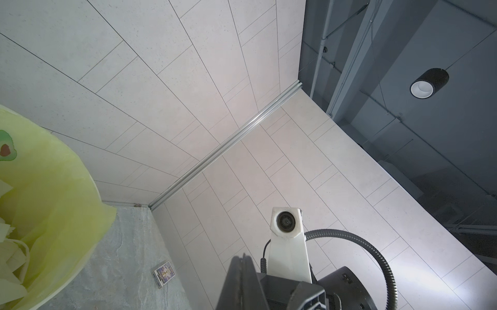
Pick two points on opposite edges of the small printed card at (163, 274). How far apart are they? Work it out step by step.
Physical size: about 7.7 cm
Endpoints: (155, 280), (172, 269)
Size in the image = sqrt((172 - 155)^2 + (280 - 269)^2) = 20 px
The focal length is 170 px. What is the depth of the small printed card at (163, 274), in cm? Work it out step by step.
Distance from the camera = focal length * physical size / size in the image = 170 * 7.7 / 20 = 65.5 cm
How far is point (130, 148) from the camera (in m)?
0.55
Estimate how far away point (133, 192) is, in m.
0.72
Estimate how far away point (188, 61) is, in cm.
45.4
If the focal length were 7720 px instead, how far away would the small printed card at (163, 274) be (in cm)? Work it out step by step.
Distance from the camera = focal length * physical size / size in the image = 7720 * 7.7 / 20 = 2972.2 cm
